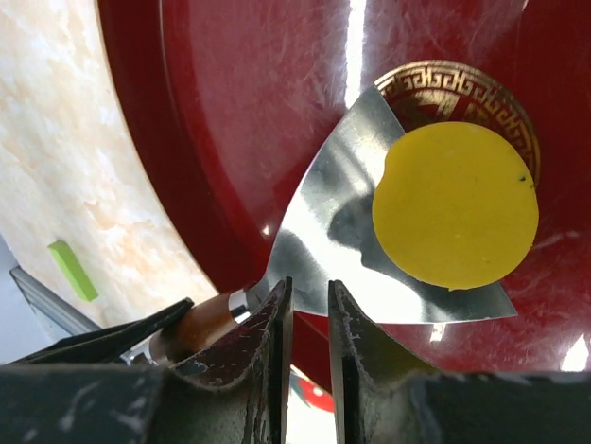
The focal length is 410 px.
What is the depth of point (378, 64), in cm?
14.0
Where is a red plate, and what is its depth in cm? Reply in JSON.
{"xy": [234, 124], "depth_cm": 19.5}
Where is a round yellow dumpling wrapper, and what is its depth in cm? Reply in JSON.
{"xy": [455, 204], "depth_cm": 12.2}
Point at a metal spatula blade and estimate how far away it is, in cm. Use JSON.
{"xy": [338, 238], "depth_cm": 15.9}
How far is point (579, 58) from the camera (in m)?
0.11
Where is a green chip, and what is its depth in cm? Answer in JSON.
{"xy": [73, 270], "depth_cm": 45.2}
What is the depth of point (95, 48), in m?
0.23
